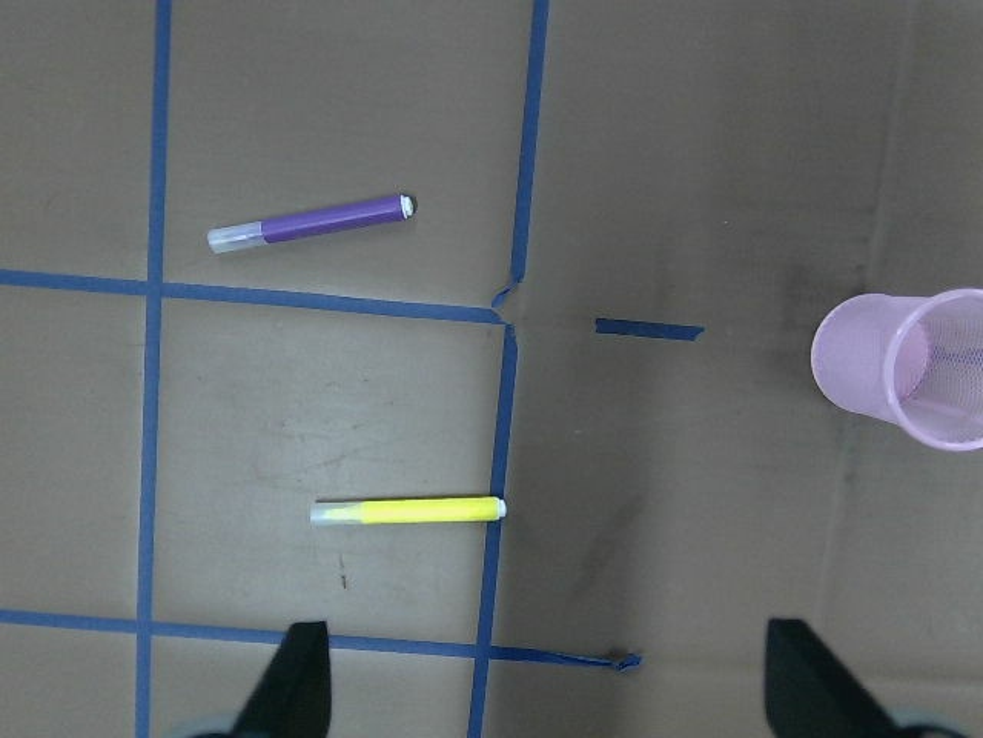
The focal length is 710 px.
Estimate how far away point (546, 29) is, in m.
0.459
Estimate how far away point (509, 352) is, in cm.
48.3
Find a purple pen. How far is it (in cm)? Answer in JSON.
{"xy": [311, 226], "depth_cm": 46.2}
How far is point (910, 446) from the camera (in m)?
0.496
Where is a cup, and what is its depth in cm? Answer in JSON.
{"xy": [906, 371], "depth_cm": 47.6}
